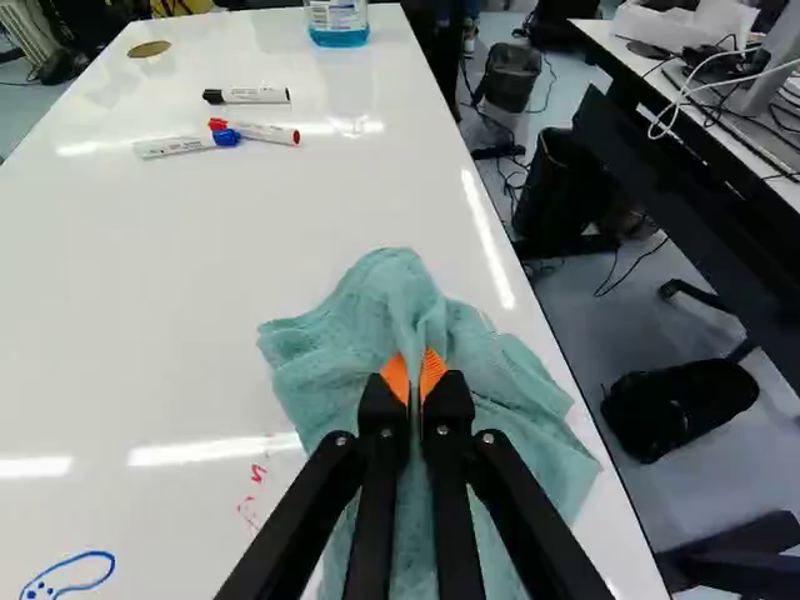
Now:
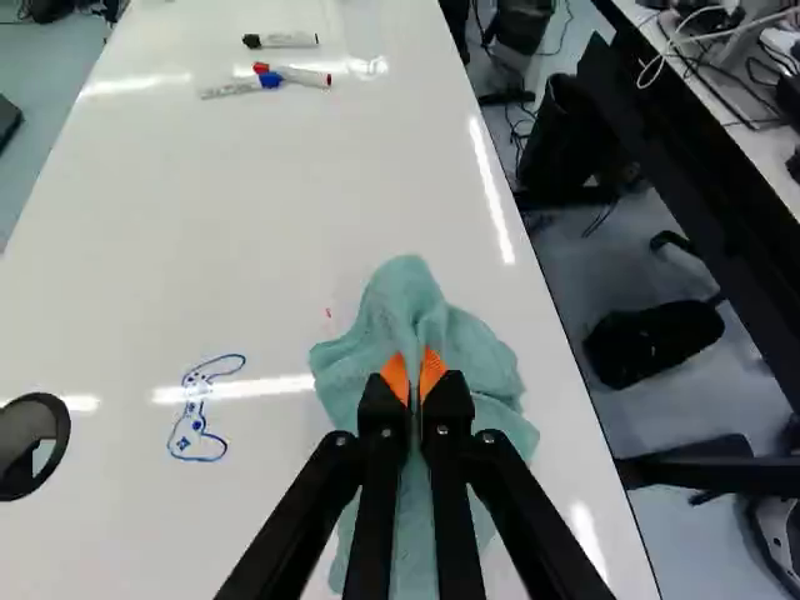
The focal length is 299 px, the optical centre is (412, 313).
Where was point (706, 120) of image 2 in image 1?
[741, 173]
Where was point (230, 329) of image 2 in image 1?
[99, 506]
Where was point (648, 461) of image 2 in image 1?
[691, 556]
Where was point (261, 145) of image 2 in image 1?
[201, 215]
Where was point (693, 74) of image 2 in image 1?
[714, 122]
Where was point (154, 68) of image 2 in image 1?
[96, 126]
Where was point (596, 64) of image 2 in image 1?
[595, 117]
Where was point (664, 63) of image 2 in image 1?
[678, 112]
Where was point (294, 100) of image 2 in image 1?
[256, 158]
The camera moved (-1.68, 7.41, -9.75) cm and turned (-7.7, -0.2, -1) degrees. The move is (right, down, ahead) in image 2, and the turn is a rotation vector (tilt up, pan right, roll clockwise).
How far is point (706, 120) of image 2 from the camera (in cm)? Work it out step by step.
In image 1: (741, 173)
Lens distortion: too large to triangulate
Depth by eye ≈ 46.3 cm
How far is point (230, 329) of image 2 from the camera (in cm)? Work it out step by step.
In image 1: (99, 506)
Lens distortion: too large to triangulate
Depth by eye ≈ 28.6 cm
